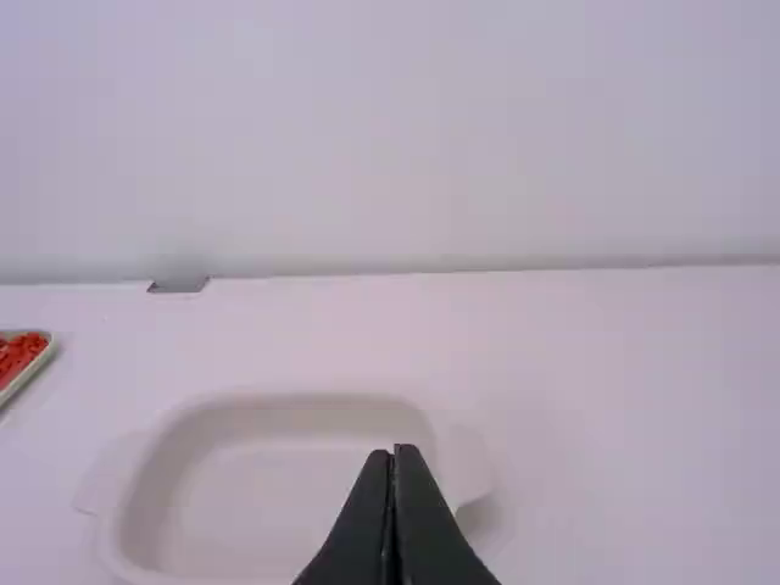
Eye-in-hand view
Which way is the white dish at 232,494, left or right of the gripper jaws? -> left
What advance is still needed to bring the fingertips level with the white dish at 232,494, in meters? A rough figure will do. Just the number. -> 0.15
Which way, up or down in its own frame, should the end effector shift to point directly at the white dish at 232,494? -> down
